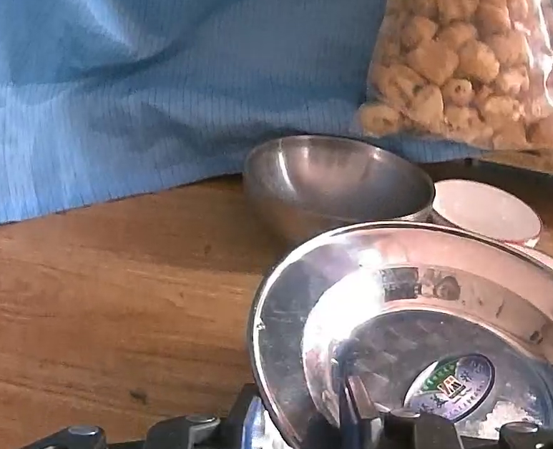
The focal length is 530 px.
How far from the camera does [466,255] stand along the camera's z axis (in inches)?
8.51

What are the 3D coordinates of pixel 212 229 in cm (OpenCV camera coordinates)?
(-4.4, 0.4, 36.8)

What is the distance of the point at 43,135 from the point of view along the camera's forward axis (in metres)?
0.375

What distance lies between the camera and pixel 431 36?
339 mm

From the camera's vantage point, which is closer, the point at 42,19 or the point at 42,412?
the point at 42,412

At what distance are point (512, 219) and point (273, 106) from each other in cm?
19.8

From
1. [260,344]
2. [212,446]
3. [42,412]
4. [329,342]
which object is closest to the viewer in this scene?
[212,446]

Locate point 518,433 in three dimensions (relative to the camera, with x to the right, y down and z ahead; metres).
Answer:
(0.045, 0.039, 0.088)

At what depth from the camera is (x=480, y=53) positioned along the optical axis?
1.074 feet

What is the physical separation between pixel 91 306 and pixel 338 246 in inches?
6.09

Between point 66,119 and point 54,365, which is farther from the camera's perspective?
point 66,119

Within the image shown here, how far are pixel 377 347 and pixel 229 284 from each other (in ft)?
0.453

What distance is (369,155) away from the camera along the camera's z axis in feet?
1.243

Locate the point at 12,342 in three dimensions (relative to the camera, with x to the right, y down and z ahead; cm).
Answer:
(-14.0, 5.9, 25.4)

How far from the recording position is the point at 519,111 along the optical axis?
0.333 meters

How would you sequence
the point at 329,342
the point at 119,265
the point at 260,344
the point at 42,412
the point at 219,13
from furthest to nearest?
the point at 219,13, the point at 119,265, the point at 42,412, the point at 329,342, the point at 260,344

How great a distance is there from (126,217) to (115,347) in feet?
0.431

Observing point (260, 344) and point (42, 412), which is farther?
point (42, 412)

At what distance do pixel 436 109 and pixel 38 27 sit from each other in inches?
11.01

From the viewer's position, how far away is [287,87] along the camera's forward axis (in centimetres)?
42.0

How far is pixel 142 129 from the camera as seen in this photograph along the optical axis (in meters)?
0.400

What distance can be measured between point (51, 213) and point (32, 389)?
168mm

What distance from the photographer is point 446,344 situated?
0.200 metres
